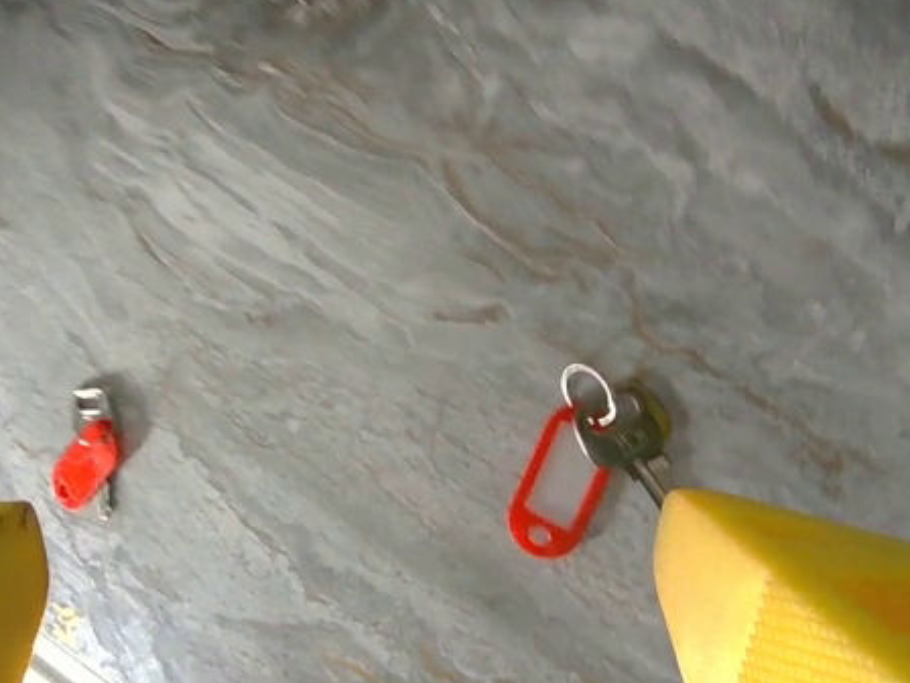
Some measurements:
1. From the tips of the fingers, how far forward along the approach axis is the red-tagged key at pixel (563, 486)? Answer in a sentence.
Counting only the direction the gripper points, the red-tagged key at pixel (563, 486) is ahead of the jaw tips by 11.0 centimeters.
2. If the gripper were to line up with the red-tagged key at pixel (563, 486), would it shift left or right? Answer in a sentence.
In this image, the red-tagged key at pixel (563, 486) sits on the gripper's right.
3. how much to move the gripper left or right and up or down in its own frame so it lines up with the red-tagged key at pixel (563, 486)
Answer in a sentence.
The alignment correction needed for the red-tagged key at pixel (563, 486) in gripper coordinates is 6.5 centimeters right and 9.5 centimeters down.
